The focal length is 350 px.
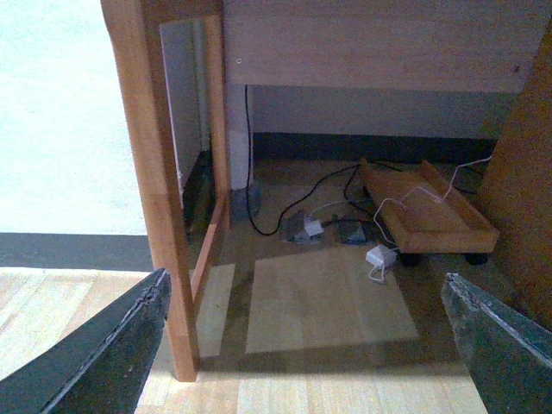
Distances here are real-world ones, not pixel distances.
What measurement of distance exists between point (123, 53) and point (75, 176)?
1.528 feet

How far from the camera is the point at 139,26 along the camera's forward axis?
328 millimetres

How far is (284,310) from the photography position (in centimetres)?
76.9

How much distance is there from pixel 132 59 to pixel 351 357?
621mm

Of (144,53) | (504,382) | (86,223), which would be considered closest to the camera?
(504,382)

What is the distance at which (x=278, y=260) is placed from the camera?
908 millimetres

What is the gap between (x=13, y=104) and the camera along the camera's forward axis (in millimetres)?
644

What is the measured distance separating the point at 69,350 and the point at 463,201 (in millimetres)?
1060

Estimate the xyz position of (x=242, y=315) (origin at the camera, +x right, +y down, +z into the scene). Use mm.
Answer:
(-72, 227, 756)

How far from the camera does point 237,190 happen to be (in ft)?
3.491

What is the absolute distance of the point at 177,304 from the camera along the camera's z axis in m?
0.518

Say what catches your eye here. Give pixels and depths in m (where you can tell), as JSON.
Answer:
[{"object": "desk leg", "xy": [155, 172], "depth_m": 0.406}, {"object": "white adapter", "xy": [379, 256], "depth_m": 0.893}, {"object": "wheeled wooden trolley", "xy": [427, 216]}]

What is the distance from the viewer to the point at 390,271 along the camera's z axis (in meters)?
0.890

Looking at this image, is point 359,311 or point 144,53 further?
point 359,311

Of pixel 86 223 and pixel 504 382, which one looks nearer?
pixel 504 382

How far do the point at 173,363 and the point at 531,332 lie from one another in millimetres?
676

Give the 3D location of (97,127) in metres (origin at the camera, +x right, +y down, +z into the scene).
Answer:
(-0.343, -0.163, 0.657)

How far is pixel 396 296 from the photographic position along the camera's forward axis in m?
0.817
